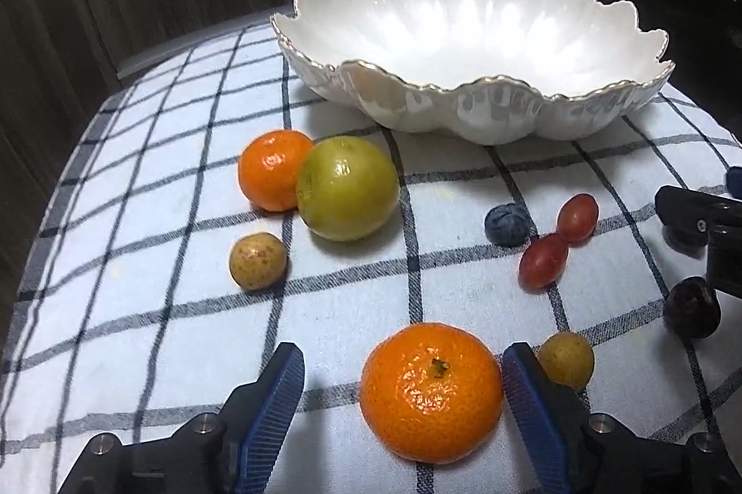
[request] If the box drawn around the dark cherry at (691, 312) is expanded until it covers the blueberry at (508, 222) too, which vertical edge of the box stays where it was, the right or left one?
[reply] Right
[request] Suppose the blueberry exactly fills one box and the green fruit at (346, 180) exactly fills another. Which box holds the green fruit at (346, 180), the bigger box or the smaller box?
[reply] The bigger box
[request] Dragging the mouse pointer from the dark cherry at (691, 312) to the blueberry in this image, which way would it move, left or right?
[reply] Left
[request] Suppose a life-size photo of the blueberry is scaled to the real-world size of the green fruit at (346, 180). Does it get enlarged?
[reply] Yes
